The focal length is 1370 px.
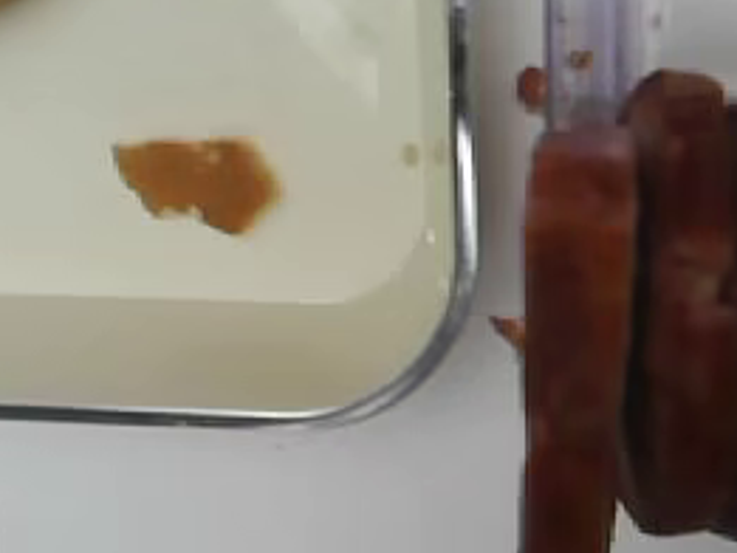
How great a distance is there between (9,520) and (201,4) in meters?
0.10

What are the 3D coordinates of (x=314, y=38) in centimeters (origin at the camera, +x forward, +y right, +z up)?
(20.9, -0.8, 3.6)

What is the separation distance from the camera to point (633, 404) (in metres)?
0.16

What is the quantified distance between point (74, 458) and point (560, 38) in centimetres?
11.4

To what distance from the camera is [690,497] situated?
6.40 inches

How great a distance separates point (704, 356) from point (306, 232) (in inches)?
3.33

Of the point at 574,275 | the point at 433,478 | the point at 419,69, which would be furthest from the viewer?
the point at 433,478

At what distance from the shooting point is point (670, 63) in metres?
0.20

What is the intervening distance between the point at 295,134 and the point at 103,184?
0.03 meters

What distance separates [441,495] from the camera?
23.6cm

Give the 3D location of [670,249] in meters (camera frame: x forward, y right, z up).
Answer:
(0.153, 0.034, 0.003)

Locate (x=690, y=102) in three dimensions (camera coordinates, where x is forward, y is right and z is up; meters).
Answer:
(0.164, 0.039, 0.021)

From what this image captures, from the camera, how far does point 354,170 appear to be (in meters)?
0.22

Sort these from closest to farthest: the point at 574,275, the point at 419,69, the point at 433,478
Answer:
1. the point at 574,275
2. the point at 419,69
3. the point at 433,478

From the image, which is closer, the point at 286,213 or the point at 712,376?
the point at 712,376

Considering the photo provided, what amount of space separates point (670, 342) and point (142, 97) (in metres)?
0.10

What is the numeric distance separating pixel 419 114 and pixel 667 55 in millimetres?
39

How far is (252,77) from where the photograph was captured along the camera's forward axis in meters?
0.21

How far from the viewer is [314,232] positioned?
0.22 metres

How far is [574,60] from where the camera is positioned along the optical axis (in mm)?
204

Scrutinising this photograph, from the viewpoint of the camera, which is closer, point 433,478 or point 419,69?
point 419,69

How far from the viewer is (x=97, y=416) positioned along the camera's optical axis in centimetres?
21.3

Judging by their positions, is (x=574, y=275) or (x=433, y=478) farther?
(x=433, y=478)
